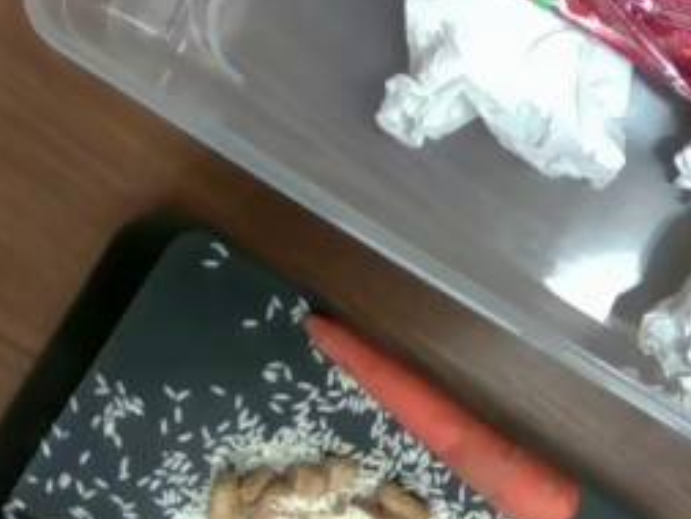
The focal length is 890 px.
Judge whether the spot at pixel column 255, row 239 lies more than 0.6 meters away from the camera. No
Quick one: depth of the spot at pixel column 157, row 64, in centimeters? Maybe 34.9 centimeters.
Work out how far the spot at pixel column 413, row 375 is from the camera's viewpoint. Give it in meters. 0.351 meters from the camera.
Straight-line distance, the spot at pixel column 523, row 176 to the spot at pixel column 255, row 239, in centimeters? Best guess: 11.4 centimeters.
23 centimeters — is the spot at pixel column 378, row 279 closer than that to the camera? No
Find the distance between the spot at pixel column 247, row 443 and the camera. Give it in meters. I'd say 0.377 meters.
